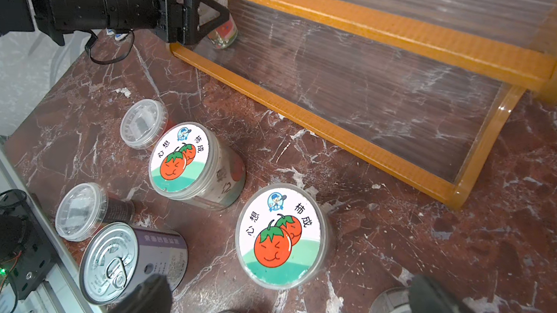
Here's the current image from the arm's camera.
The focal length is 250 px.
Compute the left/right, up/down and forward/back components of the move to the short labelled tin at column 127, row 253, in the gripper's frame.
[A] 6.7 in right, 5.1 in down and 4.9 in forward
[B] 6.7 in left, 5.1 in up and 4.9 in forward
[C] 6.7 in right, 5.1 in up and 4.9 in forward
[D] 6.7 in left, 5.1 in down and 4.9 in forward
[D]

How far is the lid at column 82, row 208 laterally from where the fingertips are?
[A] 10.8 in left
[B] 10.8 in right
[A]

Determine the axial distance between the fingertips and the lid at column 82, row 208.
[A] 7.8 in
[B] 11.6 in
[A]

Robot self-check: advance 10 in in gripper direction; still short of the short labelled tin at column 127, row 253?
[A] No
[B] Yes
[A]

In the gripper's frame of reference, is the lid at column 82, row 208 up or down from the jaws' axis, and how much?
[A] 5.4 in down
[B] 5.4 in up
[A]

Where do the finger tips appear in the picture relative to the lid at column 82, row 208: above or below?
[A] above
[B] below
[B]

